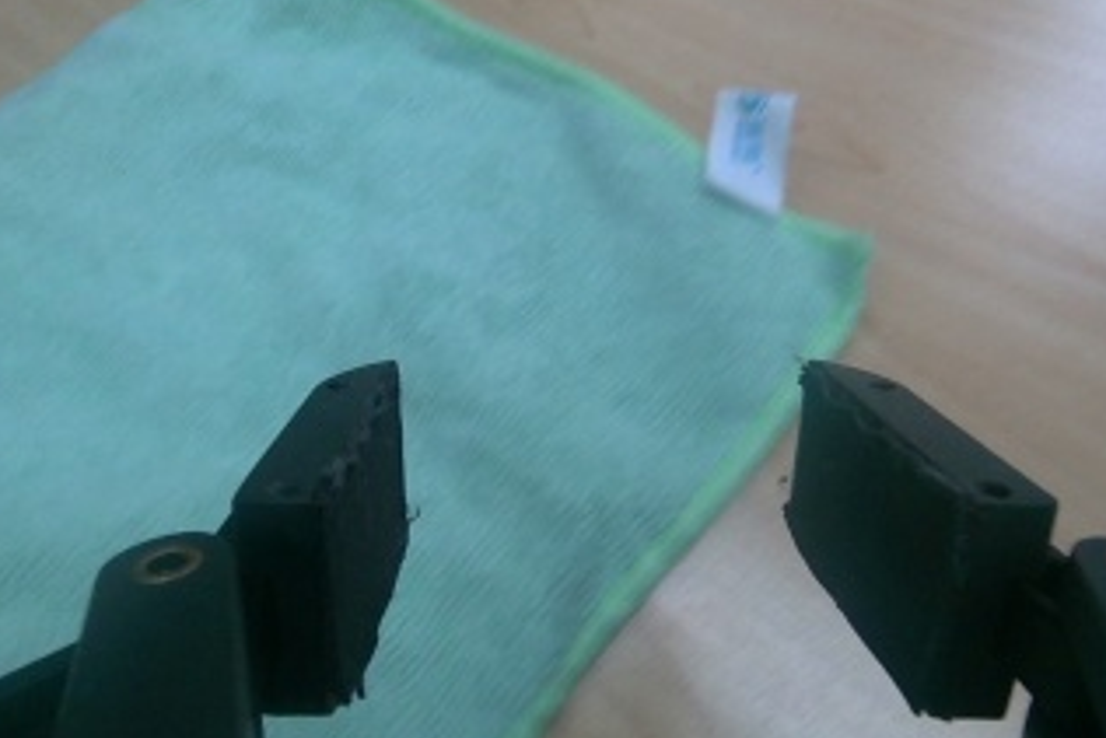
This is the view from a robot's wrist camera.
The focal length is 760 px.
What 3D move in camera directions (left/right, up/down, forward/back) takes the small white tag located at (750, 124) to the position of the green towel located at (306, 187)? Left by 131mm / down by 21mm / back by 9mm.
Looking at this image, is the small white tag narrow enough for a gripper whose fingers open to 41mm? Yep.
